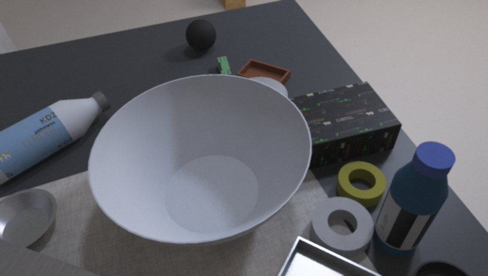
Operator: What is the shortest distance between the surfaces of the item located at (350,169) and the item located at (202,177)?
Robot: about 6.8 centimetres
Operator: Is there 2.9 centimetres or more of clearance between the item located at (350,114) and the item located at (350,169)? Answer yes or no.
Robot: no
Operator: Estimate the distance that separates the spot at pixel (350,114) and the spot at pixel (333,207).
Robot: about 13.0 centimetres
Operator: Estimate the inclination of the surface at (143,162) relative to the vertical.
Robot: about 36 deg
